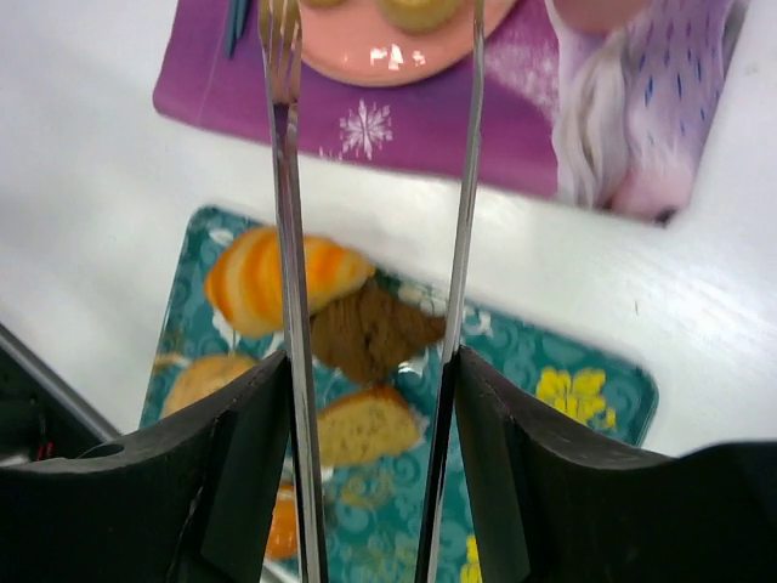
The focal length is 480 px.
The axial distance from the jaws to the tray at (576, 377) is 8.1 centimetres.
The range from the camera to the bread at (368, 425) is 33.3 centimetres.
The lateral shift required before the jaws line up with the bread at (368, 425) is 1.0 centimetres left.
In the photo, the tray at (576, 377) is found to the right of the gripper.
